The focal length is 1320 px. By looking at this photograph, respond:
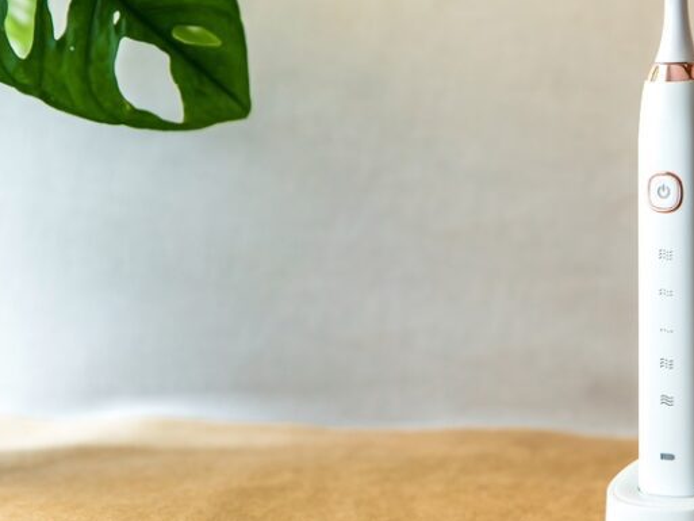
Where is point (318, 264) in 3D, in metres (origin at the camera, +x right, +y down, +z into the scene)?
(-0.02, 0.00, 1.14)

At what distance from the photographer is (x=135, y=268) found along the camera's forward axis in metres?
1.17

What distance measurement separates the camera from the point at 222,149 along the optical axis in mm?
1141

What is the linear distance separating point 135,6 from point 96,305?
42 centimetres

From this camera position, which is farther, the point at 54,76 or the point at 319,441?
the point at 319,441

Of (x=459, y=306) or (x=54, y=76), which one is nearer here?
(x=54, y=76)

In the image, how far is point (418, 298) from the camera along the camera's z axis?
1119 mm

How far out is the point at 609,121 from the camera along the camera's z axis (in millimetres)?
1062

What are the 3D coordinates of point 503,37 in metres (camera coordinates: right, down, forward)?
(0.13, -0.18, 1.08)

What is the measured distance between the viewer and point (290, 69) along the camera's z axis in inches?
44.0

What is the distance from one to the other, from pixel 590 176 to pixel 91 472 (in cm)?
45

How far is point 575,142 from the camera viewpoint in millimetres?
1070

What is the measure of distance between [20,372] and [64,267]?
10cm

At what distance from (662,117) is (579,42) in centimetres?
40

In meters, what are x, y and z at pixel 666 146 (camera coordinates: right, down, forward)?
(0.16, -0.06, 0.67)

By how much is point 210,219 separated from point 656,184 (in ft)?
1.81

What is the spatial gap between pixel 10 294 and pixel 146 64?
0.24 metres

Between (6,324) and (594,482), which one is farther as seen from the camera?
(6,324)

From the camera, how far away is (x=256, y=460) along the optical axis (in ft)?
3.35

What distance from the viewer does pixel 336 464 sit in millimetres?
1007

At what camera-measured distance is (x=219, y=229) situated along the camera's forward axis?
115cm
